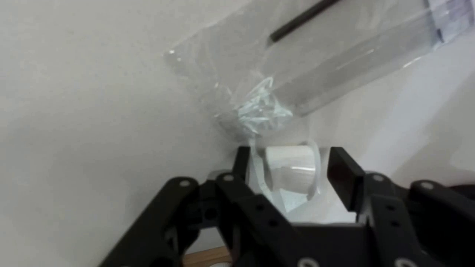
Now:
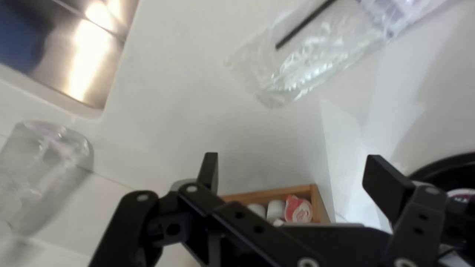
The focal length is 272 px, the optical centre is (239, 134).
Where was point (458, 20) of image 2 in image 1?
out of view
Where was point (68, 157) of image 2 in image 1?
out of view
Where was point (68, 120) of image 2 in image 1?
out of view
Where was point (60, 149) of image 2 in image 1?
out of view
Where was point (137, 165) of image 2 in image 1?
out of view
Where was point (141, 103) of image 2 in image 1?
out of view
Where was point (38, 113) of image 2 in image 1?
out of view
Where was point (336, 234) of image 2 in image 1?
on the gripper
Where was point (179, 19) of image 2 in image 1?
out of view
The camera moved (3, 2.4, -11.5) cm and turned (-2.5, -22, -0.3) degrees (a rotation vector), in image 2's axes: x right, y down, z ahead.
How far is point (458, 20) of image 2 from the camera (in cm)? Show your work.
In image 1: out of view, so can't triangulate
Depth by eye ≈ 18.9 cm
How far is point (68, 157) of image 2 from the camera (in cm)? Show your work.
In image 1: out of view, so can't triangulate
Depth by eye ≈ 35.5 cm
